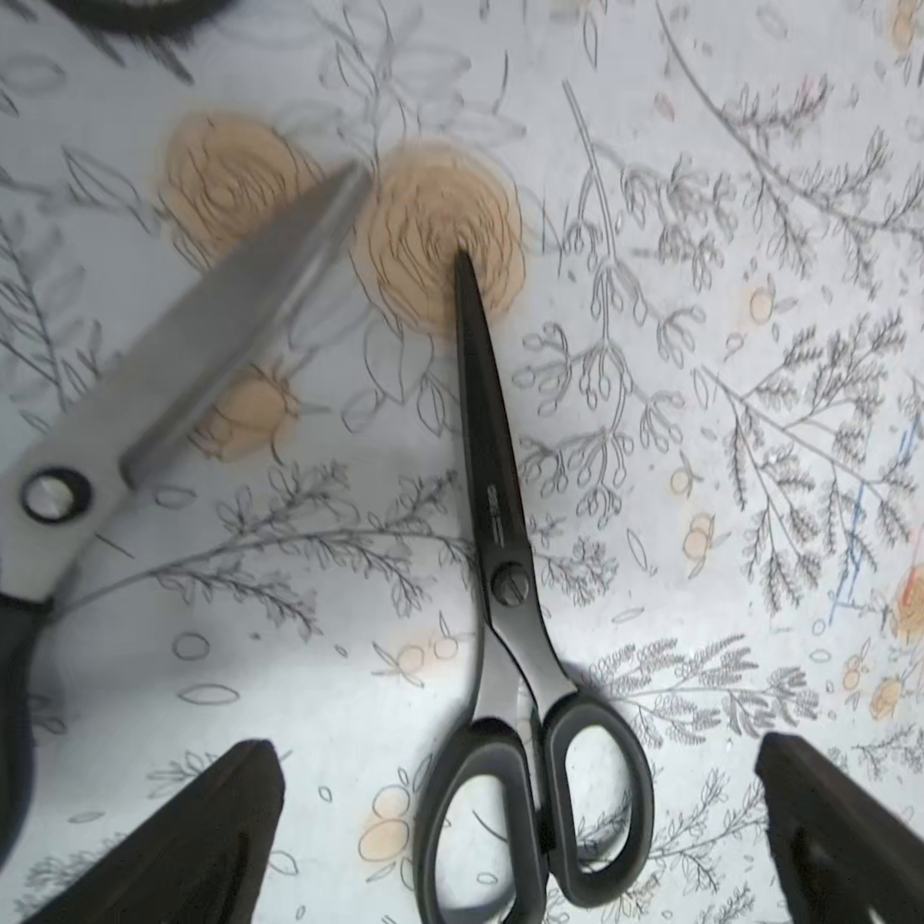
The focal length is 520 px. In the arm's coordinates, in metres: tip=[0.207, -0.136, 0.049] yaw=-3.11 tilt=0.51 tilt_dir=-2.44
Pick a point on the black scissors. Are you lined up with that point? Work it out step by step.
Black scissors: pixel (481, 748)
Going straight down, the gripper lands at: (443, 651)
Error right in the image: about 0.007 m
Error up in the image: about -0.022 m
Image right, in the arm's axes = (cos(yaw), sin(yaw)) = (cos(-3.11), sin(-3.11)) = (-1.000, -0.032)
Image up, in the arm's axes = (-sin(yaw), cos(yaw)) = (0.032, -1.000)
Move = error right * image right + error up * image up = 0.007 * (-1.000, -0.032) + (-0.022) * (0.032, -1.000) = (-0.008, 0.022) m
New position = tip + move = (0.207, -0.136) + (-0.008, 0.022) = (0.199, -0.114) m
Length of the move = sqrt((-0.008)^2 + 0.022^2) = 0.023 m
Lined up (within 0.02 m)? 0.023 >= 0.02, so no
